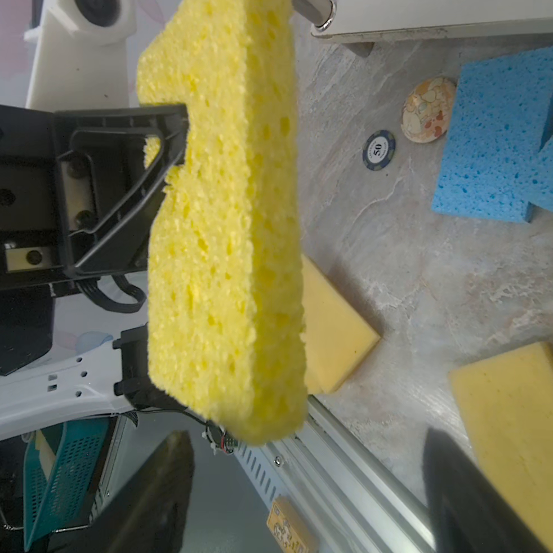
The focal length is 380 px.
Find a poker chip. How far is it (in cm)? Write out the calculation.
Position in the image: (378, 150)
Opposite edges: (369, 169), (388, 131)
Span in pixels = √((388 - 369)² + (169 - 131)²) = 42 px
Real span ≈ 4.1 cm
Depth = focal length × real span / span in pixels = 380 × 4.1 / 42 = 37.1 cm
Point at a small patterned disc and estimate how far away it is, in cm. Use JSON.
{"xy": [429, 107], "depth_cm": 34.6}
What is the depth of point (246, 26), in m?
0.092
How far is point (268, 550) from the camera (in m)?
0.410
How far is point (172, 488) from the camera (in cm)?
8.0
